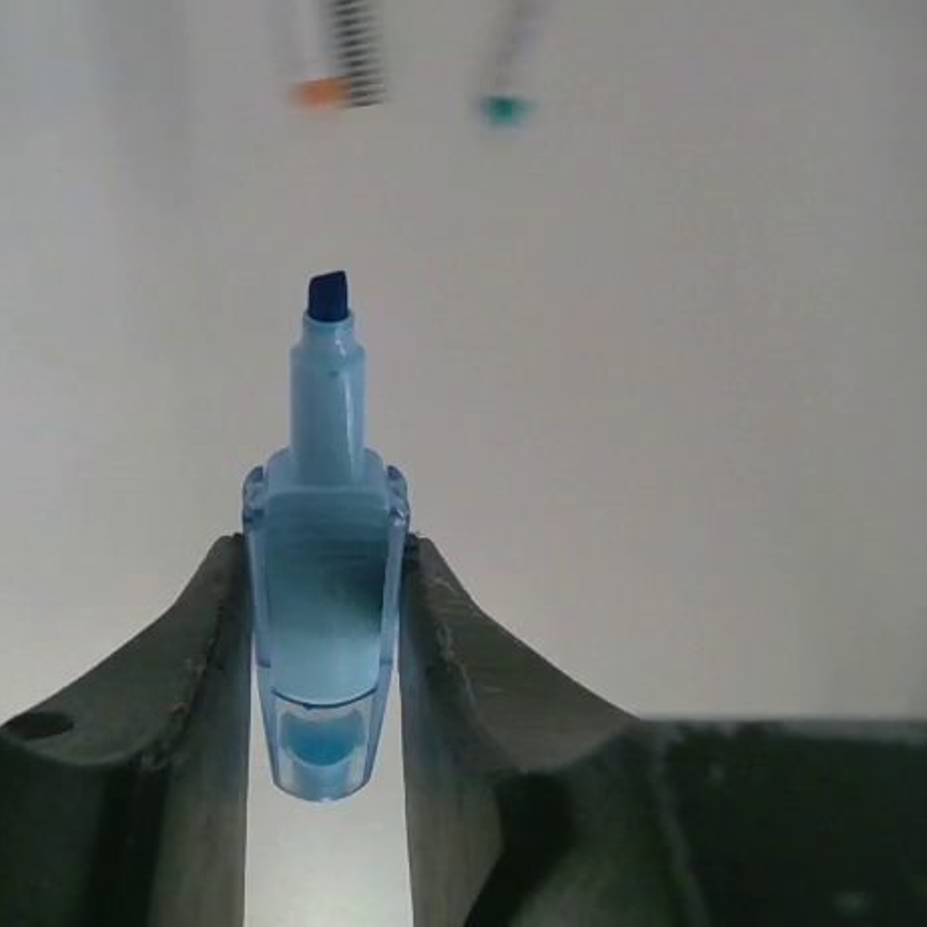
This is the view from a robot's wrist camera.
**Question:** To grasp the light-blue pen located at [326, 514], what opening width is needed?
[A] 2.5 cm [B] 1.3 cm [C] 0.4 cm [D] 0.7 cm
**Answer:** [A] 2.5 cm

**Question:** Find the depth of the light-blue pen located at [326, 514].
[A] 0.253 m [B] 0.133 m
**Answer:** [B] 0.133 m

